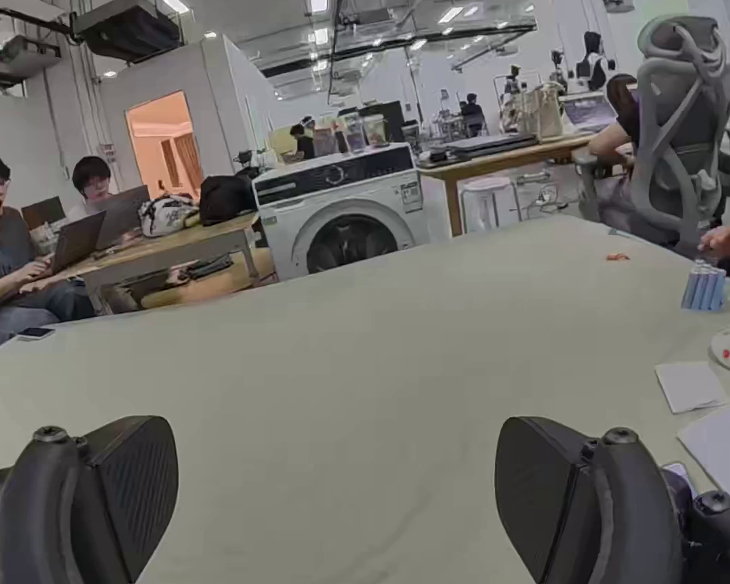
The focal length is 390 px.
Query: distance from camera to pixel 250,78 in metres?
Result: Somewhere near 6.33 metres.
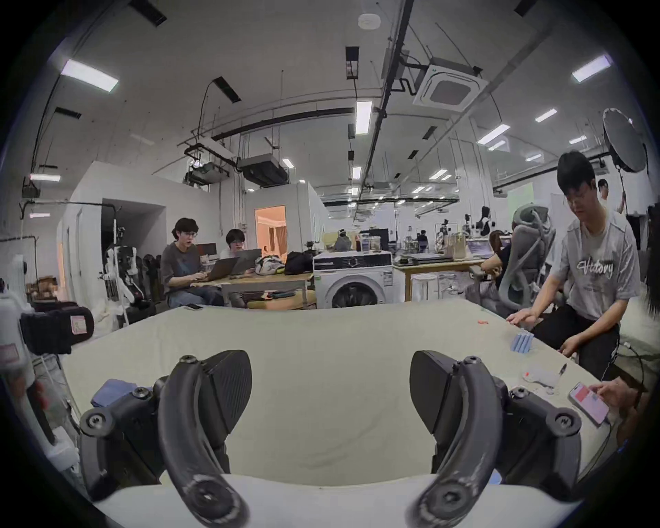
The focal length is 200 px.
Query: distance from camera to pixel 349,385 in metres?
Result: Somewhere near 0.44 metres.
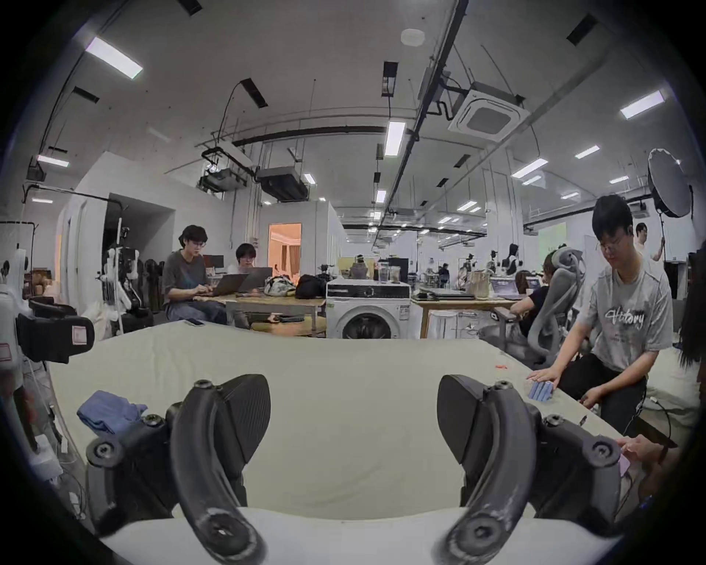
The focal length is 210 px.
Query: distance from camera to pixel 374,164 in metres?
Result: Somewhere near 7.15 metres.
